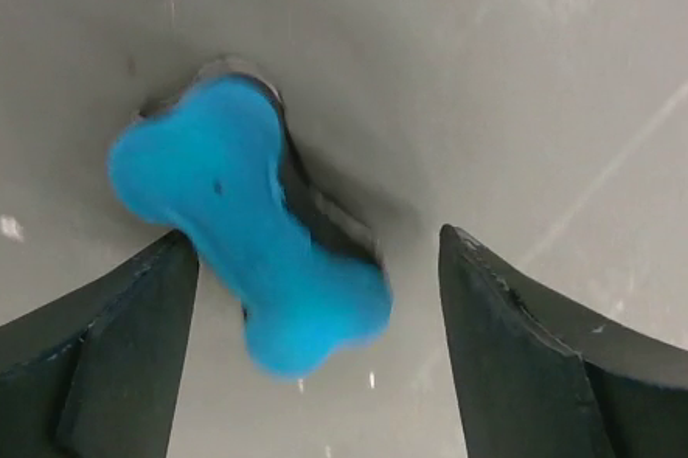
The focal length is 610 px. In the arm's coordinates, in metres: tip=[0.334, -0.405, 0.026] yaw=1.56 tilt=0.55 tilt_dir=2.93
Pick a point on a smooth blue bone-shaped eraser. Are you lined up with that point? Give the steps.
Smooth blue bone-shaped eraser: at (204, 168)
Spot straight below the gripper: (314, 243)
Offset right in the picture ≈ -0.023 m
Offset up in the picture ≈ 0.027 m
Picture right, in the arm's axes = (cos(yaw), sin(yaw)) = (cos(1.56), sin(1.56)) = (0.011, 1.000)
Picture up, in the arm's axes = (-sin(yaw), cos(yaw)) = (-1.000, 0.011)
Move = offset right × picture right + offset up × picture up = -0.023 × (0.011, 1.000) + 0.027 × (-1.000, 0.011) = (-0.027, -0.023) m
New position = tip + move = (0.334, -0.405) + (-0.027, -0.023) = (0.307, -0.428) m
Distance to move = √((-0.027)² + (-0.023)²) = 0.035 m
Lined up (within 0.02 m)? 0.035 ≥ 0.02, so no
